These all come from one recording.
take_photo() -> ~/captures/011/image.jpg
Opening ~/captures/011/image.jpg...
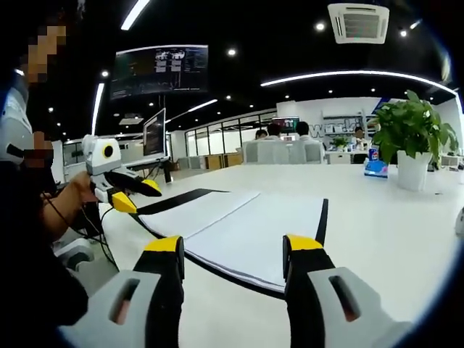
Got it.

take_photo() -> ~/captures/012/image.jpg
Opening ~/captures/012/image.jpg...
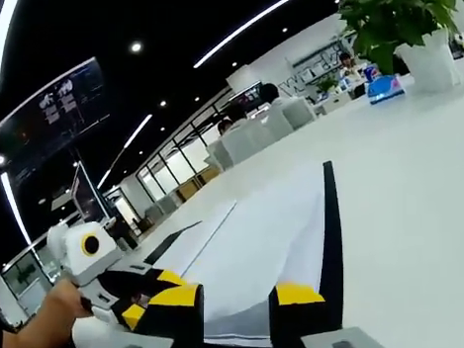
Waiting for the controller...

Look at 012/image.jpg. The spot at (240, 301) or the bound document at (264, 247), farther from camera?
The bound document at (264, 247), it's more distant.
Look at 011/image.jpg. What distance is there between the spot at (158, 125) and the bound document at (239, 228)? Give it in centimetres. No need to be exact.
About 69 cm, straight-line.
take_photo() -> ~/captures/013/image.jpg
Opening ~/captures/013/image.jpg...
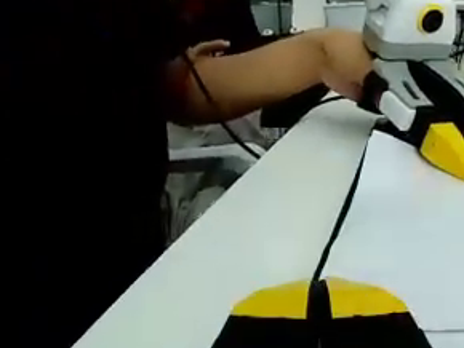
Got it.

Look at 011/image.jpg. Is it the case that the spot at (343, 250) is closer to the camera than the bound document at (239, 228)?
Yes.
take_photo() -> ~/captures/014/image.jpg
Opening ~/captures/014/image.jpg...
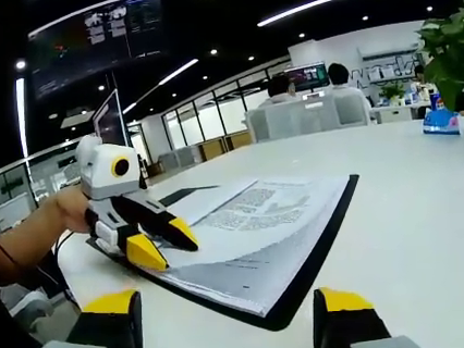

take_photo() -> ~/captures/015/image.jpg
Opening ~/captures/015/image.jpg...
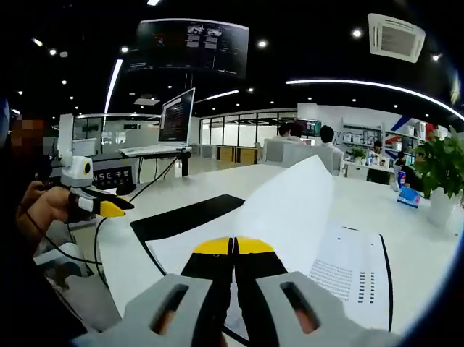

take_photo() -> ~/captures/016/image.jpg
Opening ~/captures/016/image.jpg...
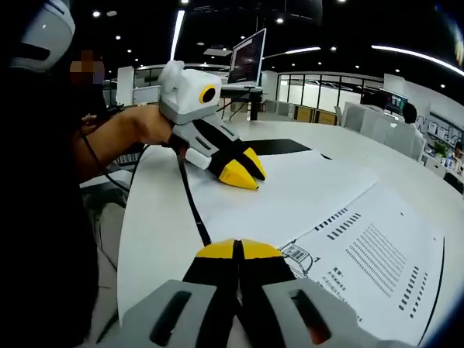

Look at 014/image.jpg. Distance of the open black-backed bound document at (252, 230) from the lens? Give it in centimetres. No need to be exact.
I'd estimate 26 cm.
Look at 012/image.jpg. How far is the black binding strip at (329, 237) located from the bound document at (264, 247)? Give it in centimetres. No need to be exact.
Just about 7 cm.
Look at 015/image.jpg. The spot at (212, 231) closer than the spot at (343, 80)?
Yes.
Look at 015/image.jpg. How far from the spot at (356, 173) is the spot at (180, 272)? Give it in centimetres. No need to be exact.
Close to 282 cm.
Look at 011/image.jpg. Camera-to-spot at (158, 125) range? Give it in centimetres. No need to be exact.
Close to 71 cm.
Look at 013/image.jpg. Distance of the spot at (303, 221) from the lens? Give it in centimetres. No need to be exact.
About 19 cm from the camera.
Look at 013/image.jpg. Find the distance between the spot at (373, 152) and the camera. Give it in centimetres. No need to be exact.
Looks like 23 cm.
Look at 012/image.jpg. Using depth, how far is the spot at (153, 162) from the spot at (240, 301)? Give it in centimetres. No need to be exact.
roughly 554 cm
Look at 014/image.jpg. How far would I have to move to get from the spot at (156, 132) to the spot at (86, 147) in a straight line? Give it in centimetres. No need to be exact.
Straight line: 585 cm.
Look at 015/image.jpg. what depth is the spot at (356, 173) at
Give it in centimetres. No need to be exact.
About 196 cm.
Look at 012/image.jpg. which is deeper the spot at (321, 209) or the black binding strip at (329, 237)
Probably the spot at (321, 209).
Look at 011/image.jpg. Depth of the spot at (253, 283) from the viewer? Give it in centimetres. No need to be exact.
Its depth is about 14 cm.
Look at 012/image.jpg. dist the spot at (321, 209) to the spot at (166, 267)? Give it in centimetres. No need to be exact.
Straight line: 28 cm.
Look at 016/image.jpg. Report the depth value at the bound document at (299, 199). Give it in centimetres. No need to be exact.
About 19 cm.
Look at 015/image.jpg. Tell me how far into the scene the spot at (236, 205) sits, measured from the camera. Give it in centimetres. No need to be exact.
42 cm.
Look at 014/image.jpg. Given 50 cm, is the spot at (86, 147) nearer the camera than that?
Yes.
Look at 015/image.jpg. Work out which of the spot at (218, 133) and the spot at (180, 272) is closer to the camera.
The nearer one is the spot at (180, 272).
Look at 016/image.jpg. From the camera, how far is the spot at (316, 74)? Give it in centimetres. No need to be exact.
That's 457 cm.
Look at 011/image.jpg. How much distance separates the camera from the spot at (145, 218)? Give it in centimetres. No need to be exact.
About 32 cm.
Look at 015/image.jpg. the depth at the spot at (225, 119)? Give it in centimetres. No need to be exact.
Estimated at 527 cm.
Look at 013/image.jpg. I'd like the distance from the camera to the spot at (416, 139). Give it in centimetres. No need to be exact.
Roughly 21 cm.
